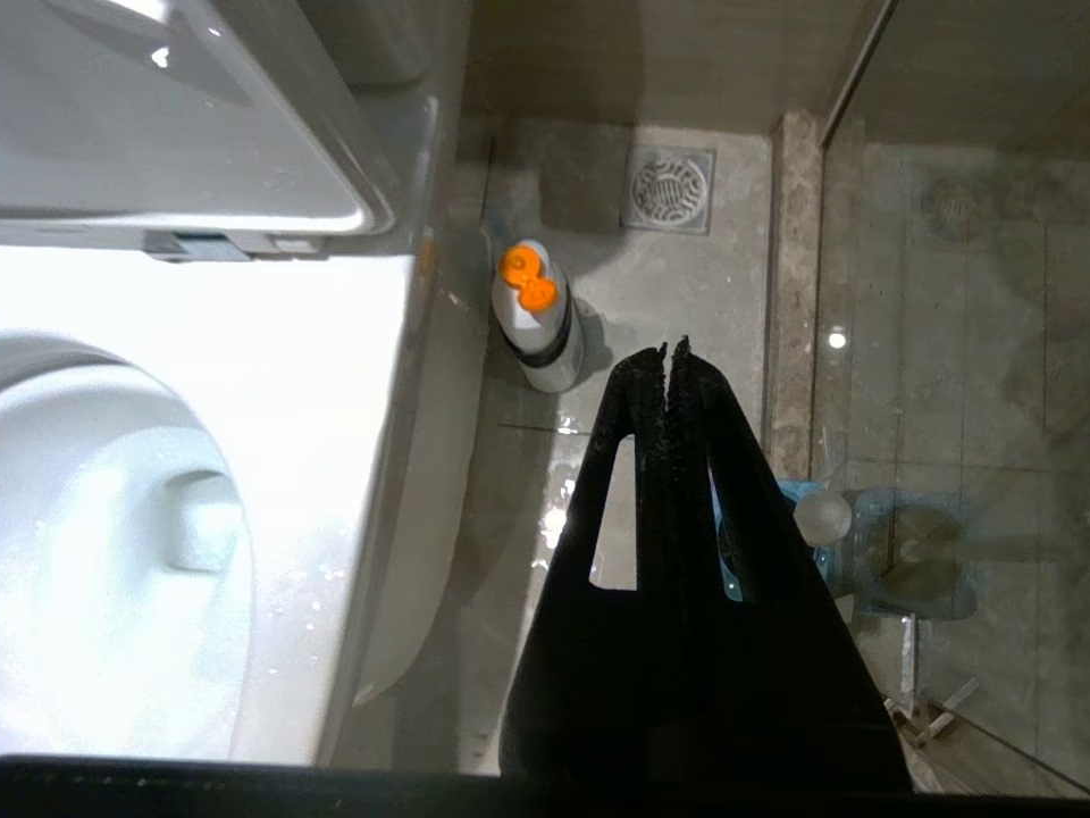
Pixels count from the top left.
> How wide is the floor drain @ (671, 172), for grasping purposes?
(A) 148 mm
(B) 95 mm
B
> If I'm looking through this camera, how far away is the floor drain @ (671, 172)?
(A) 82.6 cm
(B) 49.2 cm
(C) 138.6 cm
A
